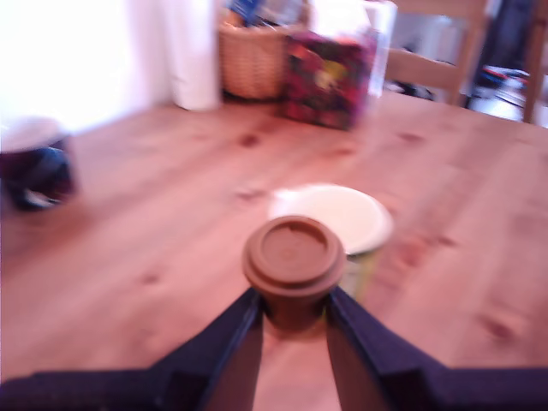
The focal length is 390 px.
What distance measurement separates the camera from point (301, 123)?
59.4 cm

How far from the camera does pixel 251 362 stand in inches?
4.09

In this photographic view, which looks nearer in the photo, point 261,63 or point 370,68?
point 370,68

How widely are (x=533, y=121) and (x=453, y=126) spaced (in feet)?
0.770

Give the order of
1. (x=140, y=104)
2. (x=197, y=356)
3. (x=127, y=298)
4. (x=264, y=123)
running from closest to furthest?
1. (x=197, y=356)
2. (x=127, y=298)
3. (x=264, y=123)
4. (x=140, y=104)

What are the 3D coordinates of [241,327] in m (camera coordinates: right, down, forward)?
(-0.009, 0.029, 0.096)

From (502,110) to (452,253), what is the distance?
1432mm

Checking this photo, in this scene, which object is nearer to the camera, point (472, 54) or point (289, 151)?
point (289, 151)

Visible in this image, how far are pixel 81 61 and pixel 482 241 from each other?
54.8cm

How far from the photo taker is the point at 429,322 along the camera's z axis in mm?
303

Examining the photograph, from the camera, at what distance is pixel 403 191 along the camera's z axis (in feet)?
1.467

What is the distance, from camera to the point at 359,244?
26.4 cm

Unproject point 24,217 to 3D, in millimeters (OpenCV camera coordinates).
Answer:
(-266, 9, 409)

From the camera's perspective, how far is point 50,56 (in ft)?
1.654

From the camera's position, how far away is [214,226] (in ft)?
1.304

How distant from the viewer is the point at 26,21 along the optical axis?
46.6 centimetres

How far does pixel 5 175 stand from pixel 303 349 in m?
0.338

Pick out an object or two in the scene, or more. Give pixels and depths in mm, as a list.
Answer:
- capsule [294,257]: 112 mm
